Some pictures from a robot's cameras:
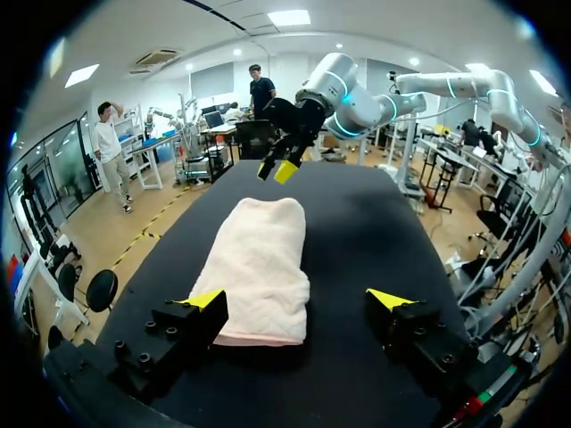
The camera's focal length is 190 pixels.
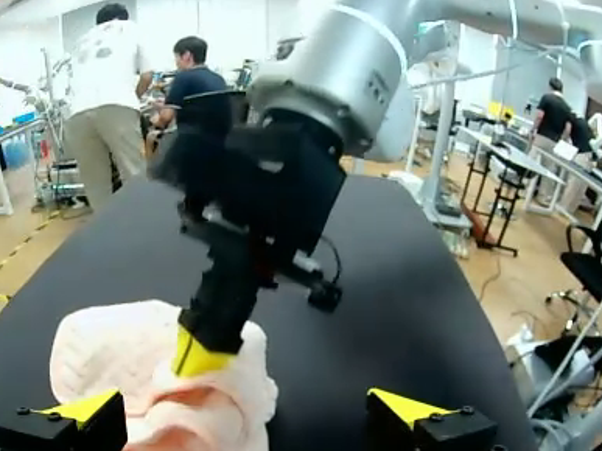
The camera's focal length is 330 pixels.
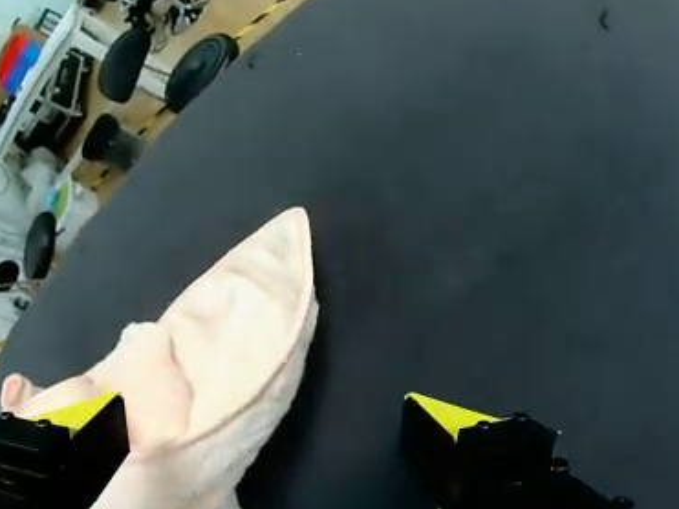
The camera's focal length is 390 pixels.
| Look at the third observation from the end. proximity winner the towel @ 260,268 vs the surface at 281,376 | the surface at 281,376 |
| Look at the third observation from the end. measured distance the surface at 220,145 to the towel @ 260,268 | 112.9 inches |
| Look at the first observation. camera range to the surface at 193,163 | 87.5 inches |
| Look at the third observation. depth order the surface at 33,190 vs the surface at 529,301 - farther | the surface at 33,190 |
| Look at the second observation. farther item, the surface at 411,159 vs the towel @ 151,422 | the surface at 411,159 |
